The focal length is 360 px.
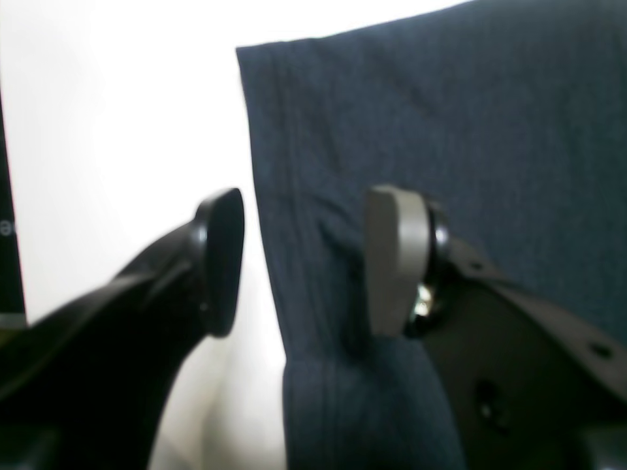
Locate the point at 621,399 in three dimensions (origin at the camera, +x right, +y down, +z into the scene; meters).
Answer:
(0.041, 0.022, 0.047)

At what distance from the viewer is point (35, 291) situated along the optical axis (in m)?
0.191

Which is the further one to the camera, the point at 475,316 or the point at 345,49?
the point at 345,49

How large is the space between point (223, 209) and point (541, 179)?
0.430ft

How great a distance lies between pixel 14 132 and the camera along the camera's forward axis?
0.190 meters

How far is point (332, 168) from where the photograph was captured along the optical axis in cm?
15.8

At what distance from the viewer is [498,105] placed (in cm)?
14.6

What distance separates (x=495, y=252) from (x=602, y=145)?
0.059m

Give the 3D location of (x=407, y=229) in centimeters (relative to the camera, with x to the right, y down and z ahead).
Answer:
(2.2, -0.1, 8.3)

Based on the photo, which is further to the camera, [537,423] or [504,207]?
[504,207]

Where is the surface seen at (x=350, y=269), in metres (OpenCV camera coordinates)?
(0.017, 0.016, 0.162)

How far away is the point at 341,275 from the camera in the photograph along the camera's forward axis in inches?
6.40

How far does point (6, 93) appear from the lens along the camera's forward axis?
190 mm

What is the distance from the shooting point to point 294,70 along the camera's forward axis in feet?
0.513

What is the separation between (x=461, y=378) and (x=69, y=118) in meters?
0.212

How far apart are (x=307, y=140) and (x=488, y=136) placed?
0.076 m

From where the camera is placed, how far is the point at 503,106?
14.6 centimetres

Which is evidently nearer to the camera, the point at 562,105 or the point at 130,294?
the point at 130,294

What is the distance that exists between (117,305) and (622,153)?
0.610 feet

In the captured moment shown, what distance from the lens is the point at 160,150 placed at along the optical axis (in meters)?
0.174

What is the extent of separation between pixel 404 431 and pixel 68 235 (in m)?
0.196
